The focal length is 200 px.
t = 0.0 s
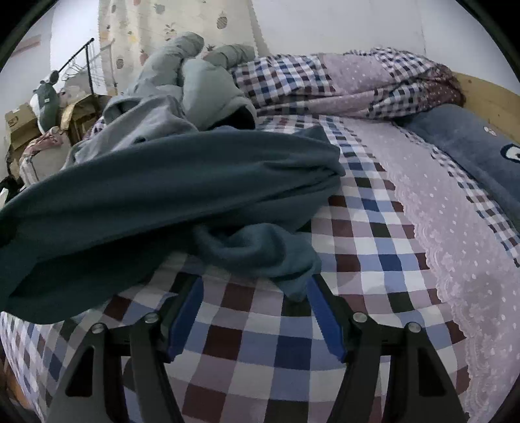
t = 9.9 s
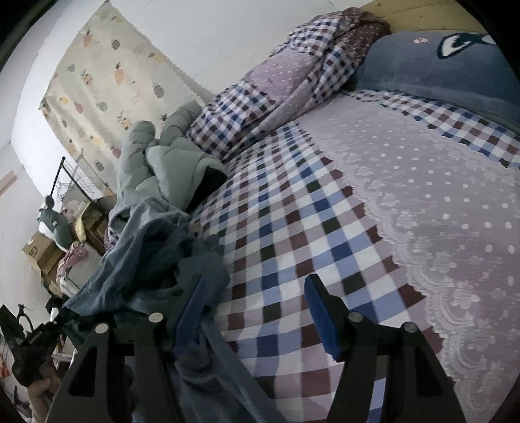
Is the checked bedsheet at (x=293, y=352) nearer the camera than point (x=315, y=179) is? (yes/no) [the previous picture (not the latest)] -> yes
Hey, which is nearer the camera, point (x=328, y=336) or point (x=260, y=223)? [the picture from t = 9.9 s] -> point (x=328, y=336)
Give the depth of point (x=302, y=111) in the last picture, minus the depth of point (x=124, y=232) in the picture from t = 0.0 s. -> 0.515 metres
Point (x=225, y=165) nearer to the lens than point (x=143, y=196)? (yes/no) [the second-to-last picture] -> no
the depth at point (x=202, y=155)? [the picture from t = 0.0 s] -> 0.152 metres
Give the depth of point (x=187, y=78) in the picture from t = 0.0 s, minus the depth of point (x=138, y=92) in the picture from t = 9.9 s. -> -0.547 metres
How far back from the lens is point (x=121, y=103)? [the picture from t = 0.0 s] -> 0.308 metres
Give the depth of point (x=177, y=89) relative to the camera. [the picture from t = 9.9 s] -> 0.933 metres
